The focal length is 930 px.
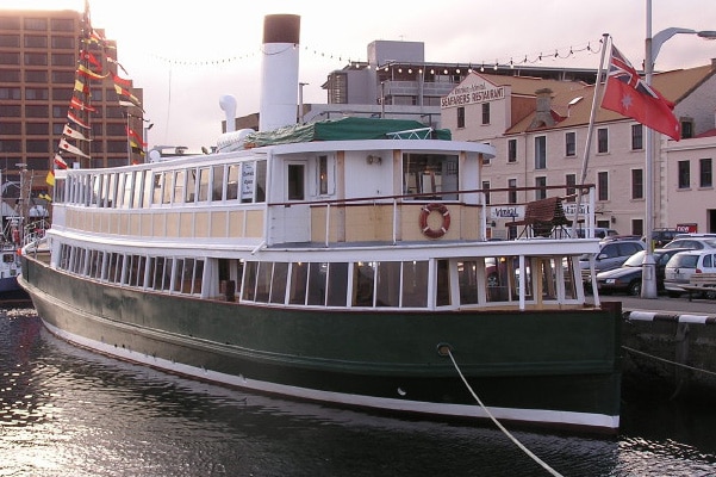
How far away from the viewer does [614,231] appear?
165 feet

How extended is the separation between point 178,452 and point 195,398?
3.63 meters

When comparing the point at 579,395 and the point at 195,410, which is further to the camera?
the point at 195,410

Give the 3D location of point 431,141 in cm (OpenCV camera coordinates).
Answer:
(140, -184, 1766)

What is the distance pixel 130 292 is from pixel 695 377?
42.4 ft

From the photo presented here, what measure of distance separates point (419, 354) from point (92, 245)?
42.8 ft

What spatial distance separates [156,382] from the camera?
69.0ft

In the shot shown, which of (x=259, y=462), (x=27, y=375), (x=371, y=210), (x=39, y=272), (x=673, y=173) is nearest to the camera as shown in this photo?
(x=259, y=462)

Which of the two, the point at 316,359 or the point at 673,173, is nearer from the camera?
the point at 316,359

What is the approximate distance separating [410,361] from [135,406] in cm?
640

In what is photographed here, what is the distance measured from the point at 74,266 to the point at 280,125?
859 centimetres

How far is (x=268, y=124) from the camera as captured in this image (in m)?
22.8

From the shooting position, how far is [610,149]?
174ft

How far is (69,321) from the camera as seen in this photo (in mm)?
27562

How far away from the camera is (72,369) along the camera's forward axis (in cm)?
2355

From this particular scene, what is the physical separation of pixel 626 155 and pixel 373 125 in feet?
121

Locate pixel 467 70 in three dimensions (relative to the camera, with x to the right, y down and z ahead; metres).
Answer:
(9.37, -14.32, 79.56)

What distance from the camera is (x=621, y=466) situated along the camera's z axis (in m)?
14.4

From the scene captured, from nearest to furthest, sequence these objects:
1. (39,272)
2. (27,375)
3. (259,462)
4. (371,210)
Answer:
(259,462)
(371,210)
(27,375)
(39,272)

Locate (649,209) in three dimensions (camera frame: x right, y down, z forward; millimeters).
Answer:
(8472, -847, 27000)

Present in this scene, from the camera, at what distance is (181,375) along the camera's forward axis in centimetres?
2109

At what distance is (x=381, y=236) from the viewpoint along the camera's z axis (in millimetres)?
17469
